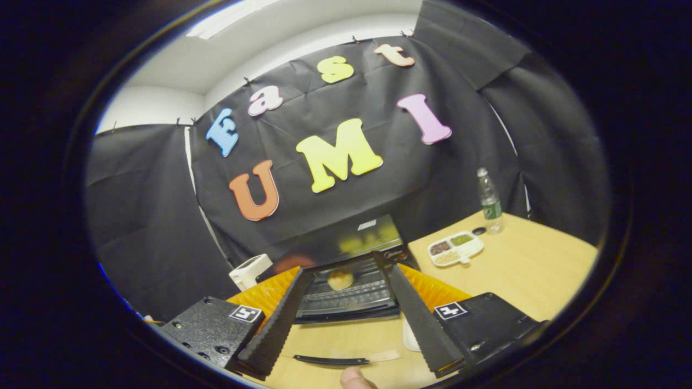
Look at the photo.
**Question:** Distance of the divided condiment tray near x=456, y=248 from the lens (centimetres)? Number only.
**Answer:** 40.2

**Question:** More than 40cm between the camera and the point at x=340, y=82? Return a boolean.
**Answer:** true

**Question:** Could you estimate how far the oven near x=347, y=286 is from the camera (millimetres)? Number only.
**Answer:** 419

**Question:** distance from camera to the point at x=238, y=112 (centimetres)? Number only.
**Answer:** 80.6

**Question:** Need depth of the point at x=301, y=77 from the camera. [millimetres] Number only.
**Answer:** 772

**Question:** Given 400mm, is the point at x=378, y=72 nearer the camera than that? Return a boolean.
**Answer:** false

